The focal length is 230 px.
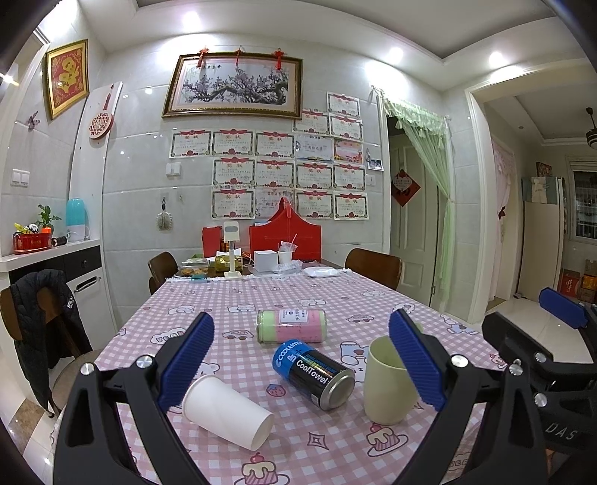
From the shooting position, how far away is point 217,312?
57.9 centimetres

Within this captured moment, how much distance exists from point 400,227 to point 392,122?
3.943ft

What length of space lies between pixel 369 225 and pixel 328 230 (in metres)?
0.352

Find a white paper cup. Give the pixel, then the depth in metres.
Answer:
[228, 414], 0.185 metres

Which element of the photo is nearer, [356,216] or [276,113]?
[276,113]

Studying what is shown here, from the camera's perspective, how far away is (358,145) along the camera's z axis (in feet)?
5.260

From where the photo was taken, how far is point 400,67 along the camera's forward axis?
162.2cm

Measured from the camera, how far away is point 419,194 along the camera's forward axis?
224.1 centimetres

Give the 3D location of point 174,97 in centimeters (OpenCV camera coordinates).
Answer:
(-87.8, -106.2, 116.7)

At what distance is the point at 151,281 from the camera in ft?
2.833

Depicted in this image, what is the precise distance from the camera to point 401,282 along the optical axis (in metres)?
2.510

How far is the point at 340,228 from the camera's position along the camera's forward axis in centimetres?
163.7

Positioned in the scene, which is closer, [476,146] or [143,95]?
[143,95]

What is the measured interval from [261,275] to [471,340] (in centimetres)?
82.7

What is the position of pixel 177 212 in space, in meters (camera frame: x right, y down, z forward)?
(-0.784, -0.241, 1.309)

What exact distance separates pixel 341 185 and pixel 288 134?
0.526 m

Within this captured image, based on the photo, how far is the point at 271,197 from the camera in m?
1.473
